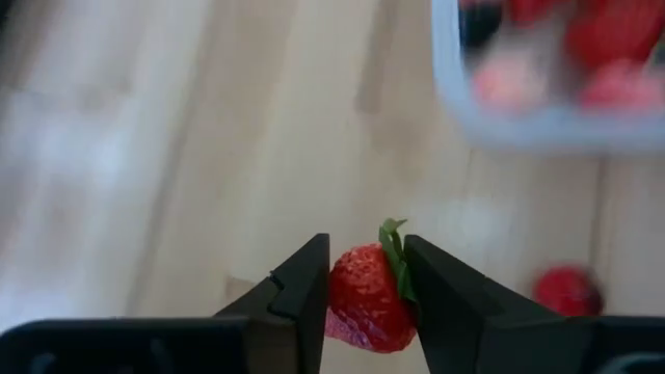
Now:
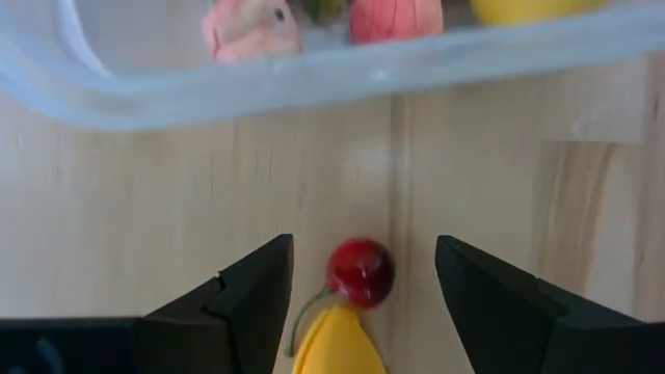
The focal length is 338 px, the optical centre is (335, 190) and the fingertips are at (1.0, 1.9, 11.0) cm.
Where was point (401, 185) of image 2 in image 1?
[602, 237]
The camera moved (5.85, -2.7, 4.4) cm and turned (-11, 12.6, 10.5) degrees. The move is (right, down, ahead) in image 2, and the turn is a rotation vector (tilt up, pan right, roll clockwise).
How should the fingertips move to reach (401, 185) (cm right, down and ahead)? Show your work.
Match in image 1: (602, 237)
Lens distortion: small
Corrected for the turn = (602, 237) rotated by (11, -12.6, -10.5) degrees = (497, 133)
Shift in x = 497 − 401 = 96 px
Pixels from centre = 497 − 335 = 162 px
Depth = (focal length × move right − pixels from centre × move ahead) ÷ shift = (338 × 5.85 − 162 × 4.4) ÷ 96 = (1977.3 − 712.8) ÷ 96 = 1264.5 ÷ 96 = 13.2 cm
Right of the camera = (x − centre x) × depth ÷ focal length = (401 − 335) × 13.2 ÷ 338 = 2.6 cm
Down from the camera = (y − centre y) × depth ÷ focal length = (185 − 190) × 13.2 ÷ 338 = -0.2 cm
Offset = (right, down, depth) − fingertips = (2.6, -0.2, 13.2) − (1.0, 1.9, 11.0) = (1.6, -2.1, 2.2) cm
Would the fingertips close on that exact spot? no
